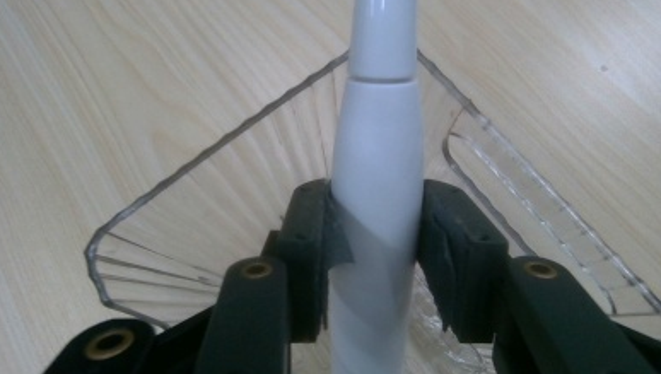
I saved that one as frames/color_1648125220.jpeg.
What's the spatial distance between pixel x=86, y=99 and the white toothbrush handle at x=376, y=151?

215 mm

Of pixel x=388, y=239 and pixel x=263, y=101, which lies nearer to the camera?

pixel x=388, y=239

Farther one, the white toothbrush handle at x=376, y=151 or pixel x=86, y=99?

pixel x=86, y=99

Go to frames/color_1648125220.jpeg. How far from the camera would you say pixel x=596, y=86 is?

218 mm

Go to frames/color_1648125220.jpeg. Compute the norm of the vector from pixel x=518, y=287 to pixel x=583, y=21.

249 mm

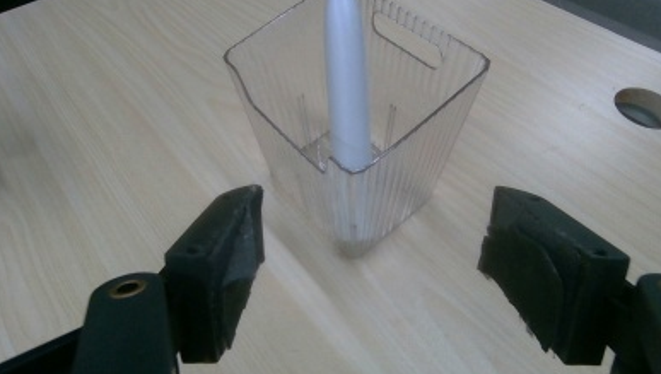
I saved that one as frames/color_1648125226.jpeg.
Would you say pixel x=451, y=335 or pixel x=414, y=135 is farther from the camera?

pixel x=451, y=335

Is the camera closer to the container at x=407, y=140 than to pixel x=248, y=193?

no

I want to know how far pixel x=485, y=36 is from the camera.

371 mm

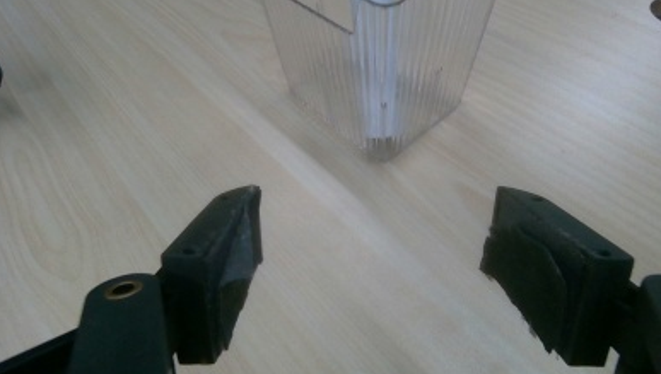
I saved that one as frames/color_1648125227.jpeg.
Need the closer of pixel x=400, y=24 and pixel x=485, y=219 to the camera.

pixel x=400, y=24

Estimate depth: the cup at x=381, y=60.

161 mm

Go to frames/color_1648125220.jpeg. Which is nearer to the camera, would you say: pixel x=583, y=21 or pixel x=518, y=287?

pixel x=518, y=287

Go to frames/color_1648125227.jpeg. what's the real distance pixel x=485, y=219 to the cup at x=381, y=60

107 mm

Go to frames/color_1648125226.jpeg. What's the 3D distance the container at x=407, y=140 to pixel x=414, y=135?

4 mm

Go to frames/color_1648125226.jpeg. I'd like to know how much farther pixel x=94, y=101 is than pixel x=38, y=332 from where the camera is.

110 mm

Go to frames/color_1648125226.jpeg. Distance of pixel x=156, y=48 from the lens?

378 mm

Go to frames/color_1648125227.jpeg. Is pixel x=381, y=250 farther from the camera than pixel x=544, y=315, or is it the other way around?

pixel x=381, y=250

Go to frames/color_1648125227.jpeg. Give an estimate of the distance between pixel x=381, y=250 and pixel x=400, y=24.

112 mm

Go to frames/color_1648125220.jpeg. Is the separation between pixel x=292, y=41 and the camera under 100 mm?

no

